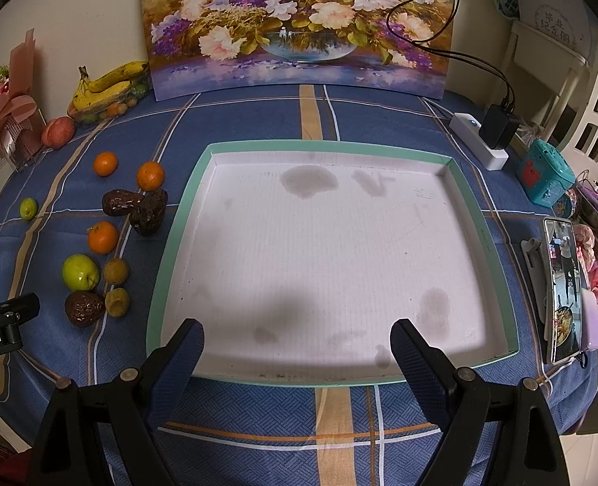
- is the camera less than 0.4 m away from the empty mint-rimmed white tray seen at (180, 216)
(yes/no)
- yes
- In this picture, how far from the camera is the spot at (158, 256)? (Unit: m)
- 0.217 m
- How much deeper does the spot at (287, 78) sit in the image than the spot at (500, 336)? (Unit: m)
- 0.234 m
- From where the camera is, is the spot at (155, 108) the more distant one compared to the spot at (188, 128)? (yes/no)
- yes
